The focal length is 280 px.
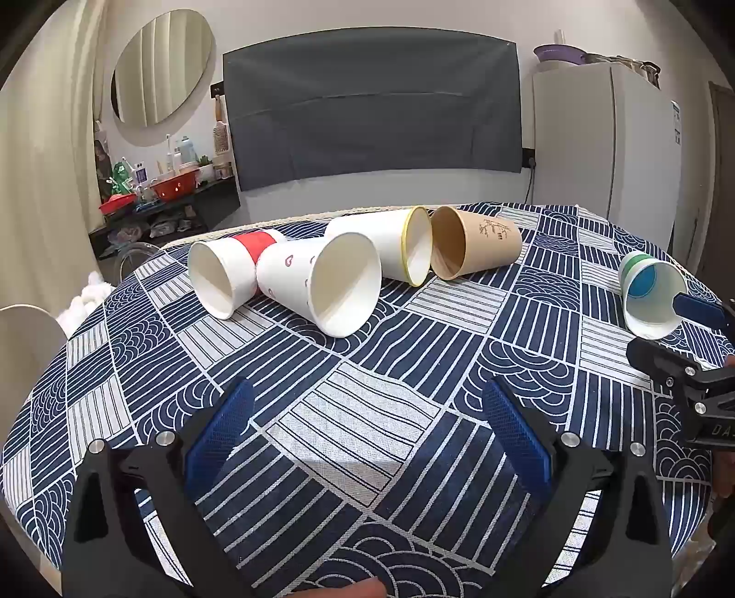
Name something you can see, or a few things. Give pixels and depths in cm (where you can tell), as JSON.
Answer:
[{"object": "red-banded cup", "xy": [225, 276]}, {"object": "yellow-rimmed cup", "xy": [395, 249], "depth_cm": 22.2}, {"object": "brown cup", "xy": [478, 242], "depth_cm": 23.3}, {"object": "blue patterned tablecloth", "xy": [368, 414], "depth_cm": 15.0}, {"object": "fridge", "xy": [611, 147]}, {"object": "cluttered shelf", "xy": [161, 193], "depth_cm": 67.3}]

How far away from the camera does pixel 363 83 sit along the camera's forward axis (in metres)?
0.786

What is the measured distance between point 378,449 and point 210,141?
1189 millimetres

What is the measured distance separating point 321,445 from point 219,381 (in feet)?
0.299

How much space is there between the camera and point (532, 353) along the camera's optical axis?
0.174 metres

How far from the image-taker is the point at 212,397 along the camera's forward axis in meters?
0.161

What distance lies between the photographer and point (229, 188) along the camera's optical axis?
3.063ft

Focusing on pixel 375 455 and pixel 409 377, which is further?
pixel 409 377

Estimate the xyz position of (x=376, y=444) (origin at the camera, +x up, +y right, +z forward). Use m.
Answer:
(-0.074, 0.005, 0.133)

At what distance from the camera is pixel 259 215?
1.053 m

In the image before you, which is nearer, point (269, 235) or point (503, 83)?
point (269, 235)

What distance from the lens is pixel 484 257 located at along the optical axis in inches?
9.64

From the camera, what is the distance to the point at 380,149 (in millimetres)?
929

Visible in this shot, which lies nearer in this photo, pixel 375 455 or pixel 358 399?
pixel 375 455

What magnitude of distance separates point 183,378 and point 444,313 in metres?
0.213

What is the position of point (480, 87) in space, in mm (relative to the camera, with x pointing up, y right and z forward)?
(808, 432, 787)

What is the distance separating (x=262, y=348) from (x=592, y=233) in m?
0.521

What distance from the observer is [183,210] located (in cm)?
78.6
